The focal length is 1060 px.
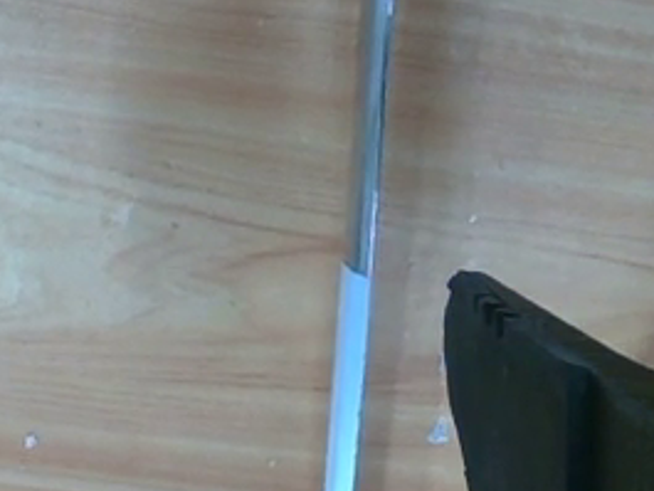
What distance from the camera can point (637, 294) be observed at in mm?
242

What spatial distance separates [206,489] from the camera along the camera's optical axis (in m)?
0.253

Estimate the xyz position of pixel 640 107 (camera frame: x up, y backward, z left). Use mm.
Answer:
(29, -229, -64)

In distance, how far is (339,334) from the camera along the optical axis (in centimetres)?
24.1

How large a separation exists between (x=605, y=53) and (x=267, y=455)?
4.56 inches

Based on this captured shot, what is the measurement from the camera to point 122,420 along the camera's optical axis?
9.69 inches

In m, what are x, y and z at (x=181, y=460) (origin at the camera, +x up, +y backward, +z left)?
(-0.050, -0.250, 0.035)

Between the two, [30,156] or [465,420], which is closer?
[465,420]

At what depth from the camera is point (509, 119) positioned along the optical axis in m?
0.228

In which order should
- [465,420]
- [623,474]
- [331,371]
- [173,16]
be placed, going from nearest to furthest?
[623,474], [465,420], [173,16], [331,371]

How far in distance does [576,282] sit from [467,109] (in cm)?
4.6

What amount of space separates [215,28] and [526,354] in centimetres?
12.3

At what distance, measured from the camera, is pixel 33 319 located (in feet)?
0.777

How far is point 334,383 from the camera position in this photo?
0.797ft

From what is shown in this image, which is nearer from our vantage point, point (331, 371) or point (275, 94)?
point (275, 94)

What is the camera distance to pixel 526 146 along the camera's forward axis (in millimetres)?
230

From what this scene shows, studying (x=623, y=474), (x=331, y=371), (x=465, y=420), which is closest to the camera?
(x=623, y=474)

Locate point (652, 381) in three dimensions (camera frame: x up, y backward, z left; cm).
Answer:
(-1.3, -10.7, -3.0)

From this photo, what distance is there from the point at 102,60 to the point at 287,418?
9.2 cm

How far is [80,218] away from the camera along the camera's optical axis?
0.230 meters

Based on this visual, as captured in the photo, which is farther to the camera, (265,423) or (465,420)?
(265,423)

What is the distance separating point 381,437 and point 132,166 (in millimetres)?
84

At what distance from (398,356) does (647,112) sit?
7.4 cm
